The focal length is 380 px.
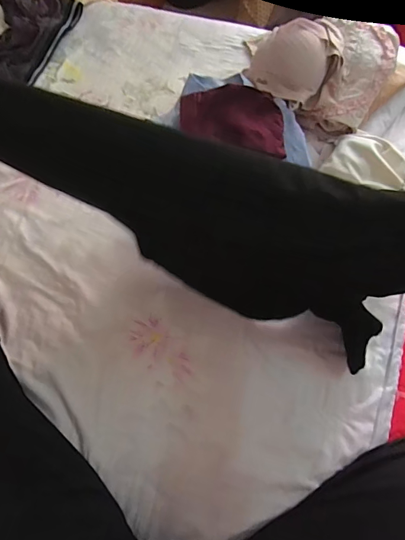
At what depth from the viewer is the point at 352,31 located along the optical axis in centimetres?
72.4

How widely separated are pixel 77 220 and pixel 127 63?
0.398 meters

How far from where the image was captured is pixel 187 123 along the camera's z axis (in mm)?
638

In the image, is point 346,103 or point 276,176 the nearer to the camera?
point 276,176

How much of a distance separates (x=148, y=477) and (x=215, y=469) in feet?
0.299

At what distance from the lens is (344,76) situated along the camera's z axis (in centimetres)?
71.1

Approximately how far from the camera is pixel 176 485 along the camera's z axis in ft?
1.694

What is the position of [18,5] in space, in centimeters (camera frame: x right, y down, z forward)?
(-39.6, -57.0, 82.6)

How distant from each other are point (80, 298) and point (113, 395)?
156mm

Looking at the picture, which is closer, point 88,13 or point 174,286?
point 174,286

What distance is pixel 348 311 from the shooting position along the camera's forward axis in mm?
518

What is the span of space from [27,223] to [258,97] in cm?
44.7

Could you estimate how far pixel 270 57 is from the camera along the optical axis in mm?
664

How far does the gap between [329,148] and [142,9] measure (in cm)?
55.8

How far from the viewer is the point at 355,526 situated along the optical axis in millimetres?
503

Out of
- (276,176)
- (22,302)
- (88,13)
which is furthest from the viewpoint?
(88,13)

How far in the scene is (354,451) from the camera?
1.775 ft

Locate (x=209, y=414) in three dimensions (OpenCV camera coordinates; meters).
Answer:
(0.010, 0.210, 0.555)

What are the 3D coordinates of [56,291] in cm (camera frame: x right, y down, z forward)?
(-22.8, 3.3, 59.8)

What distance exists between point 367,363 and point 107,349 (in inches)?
15.70

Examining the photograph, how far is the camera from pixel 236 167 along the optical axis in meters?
0.549

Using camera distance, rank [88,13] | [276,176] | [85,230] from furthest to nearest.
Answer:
[88,13], [85,230], [276,176]

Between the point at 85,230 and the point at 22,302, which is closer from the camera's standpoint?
the point at 22,302
